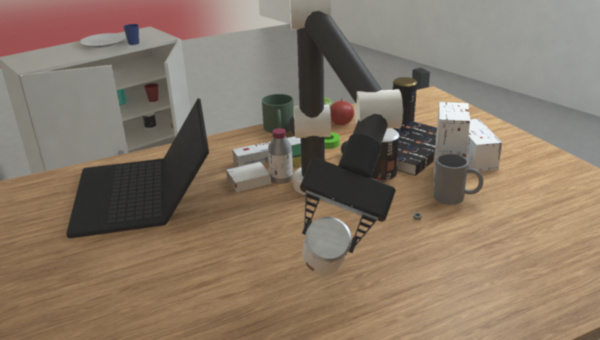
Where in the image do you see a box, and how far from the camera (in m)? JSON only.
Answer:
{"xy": [482, 147], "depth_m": 1.375}

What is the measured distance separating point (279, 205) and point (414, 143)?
1.362 feet

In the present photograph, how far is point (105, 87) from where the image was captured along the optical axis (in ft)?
8.378

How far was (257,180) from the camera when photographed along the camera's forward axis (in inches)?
53.69

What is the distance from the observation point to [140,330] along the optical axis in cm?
96.9

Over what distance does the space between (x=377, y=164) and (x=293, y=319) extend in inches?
19.58

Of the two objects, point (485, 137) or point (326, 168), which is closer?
point (326, 168)

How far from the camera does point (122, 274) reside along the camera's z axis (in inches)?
43.35

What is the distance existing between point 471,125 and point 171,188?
2.461ft

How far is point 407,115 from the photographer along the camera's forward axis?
1640 millimetres

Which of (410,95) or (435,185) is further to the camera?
(410,95)

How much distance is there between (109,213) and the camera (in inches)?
49.90

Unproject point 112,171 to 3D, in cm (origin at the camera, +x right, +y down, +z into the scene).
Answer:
(-46.5, 0.3, 144.2)

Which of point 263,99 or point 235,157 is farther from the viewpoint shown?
point 263,99

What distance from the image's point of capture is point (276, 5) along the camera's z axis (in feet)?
20.620

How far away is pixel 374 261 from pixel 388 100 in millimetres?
307

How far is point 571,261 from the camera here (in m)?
1.093

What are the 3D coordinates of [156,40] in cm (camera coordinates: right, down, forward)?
(-70.1, -62.9, 284.0)
